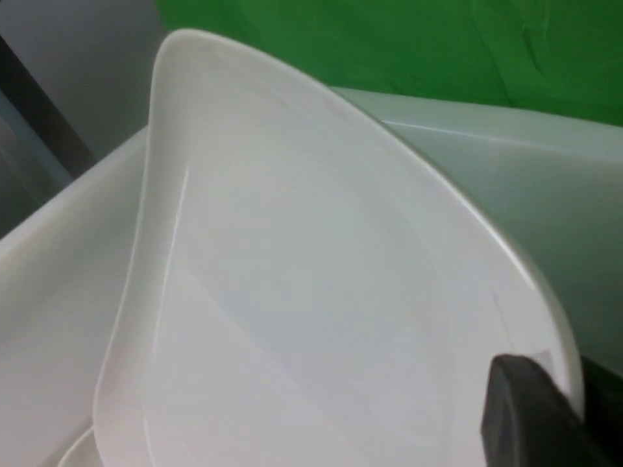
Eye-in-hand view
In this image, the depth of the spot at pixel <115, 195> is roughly 40.3 cm.
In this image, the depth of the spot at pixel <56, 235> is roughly 38.6 cm.
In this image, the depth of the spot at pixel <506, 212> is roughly 29.2 cm.
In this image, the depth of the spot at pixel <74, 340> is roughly 41.1 cm.
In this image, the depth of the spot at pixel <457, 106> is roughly 30.0 cm.
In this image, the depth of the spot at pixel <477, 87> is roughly 31.2 cm.
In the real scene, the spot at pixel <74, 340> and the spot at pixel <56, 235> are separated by 7.7 cm, point to point.
